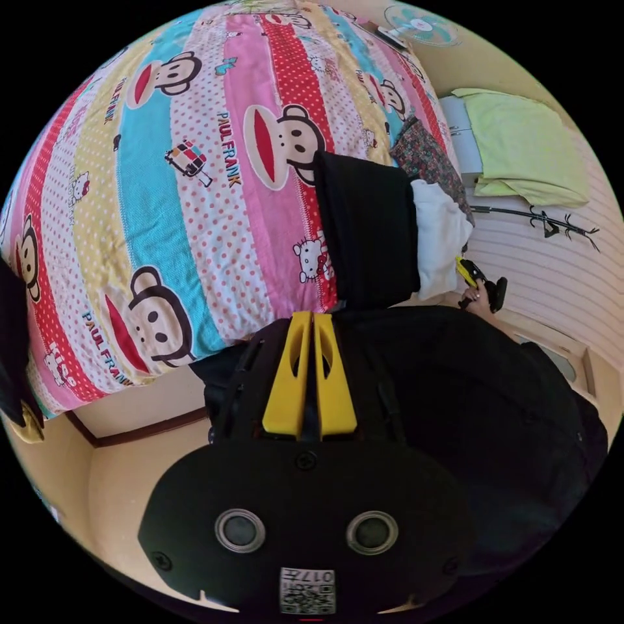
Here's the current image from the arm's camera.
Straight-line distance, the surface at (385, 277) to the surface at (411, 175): 44.4 centimetres.
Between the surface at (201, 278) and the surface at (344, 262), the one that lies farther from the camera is the surface at (344, 262).
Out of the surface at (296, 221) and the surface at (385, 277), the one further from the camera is the surface at (385, 277).
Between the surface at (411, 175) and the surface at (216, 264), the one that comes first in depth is the surface at (216, 264).
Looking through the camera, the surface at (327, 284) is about 50.7 centimetres away.
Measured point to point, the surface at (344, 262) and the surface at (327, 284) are 7.8 centimetres apart.
